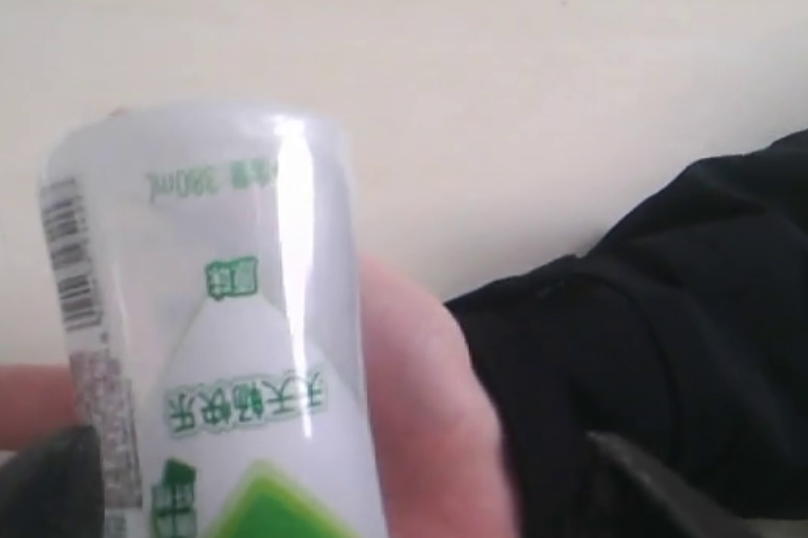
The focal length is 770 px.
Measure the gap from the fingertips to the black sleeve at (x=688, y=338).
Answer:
0.126 m.
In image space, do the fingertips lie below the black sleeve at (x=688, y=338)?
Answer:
Yes.
